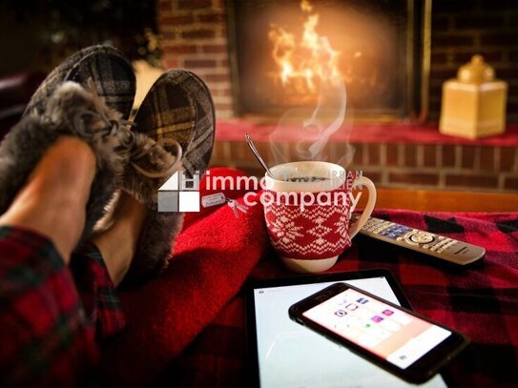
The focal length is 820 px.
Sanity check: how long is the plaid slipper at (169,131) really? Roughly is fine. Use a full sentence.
At its longest, the plaid slipper at (169,131) measures roughly 23cm.
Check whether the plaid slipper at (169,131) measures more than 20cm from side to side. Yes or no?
no
